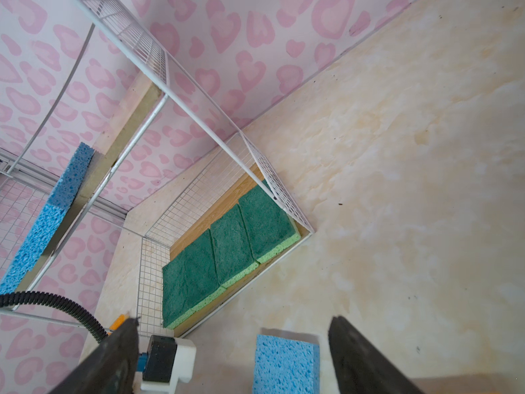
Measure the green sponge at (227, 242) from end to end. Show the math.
True span ≈ 11.1 cm
Endpoints: (219, 218), (241, 278)
Apparent span = √((241 − 219)² + (278 − 218)²) = 64 px
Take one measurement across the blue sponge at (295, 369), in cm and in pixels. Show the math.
True span ≈ 7.6 cm
Endpoints: (254, 368), (319, 371)
Apparent span = √((319 − 254)² + (371 − 368)²) = 65 px
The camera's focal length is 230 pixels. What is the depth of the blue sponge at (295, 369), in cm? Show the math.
Distance = focal length × true span ÷ apparent span = 230 × 7.6 ÷ 65 = 26.9 cm
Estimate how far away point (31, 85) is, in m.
0.544
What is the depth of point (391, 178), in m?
0.274
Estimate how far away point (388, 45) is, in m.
0.367
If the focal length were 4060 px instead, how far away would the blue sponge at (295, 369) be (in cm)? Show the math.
Distance = focal length × true span ÷ apparent span = 4060 × 7.6 ÷ 65 = 474.7 cm
